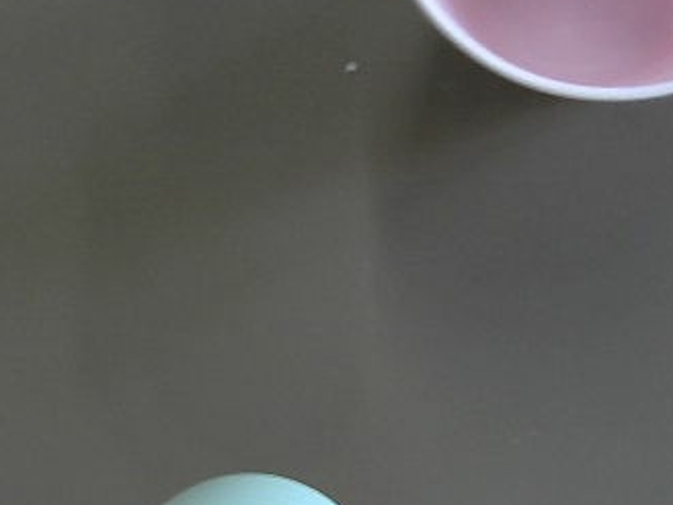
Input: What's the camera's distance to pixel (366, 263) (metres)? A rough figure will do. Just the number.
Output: 0.24
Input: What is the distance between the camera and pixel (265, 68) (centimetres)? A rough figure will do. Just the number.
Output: 25
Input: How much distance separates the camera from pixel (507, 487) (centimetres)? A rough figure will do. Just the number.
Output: 24
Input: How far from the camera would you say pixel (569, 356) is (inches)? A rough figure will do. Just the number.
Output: 9
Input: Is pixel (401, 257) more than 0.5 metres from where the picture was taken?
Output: no
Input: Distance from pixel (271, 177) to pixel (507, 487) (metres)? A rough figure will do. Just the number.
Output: 0.10
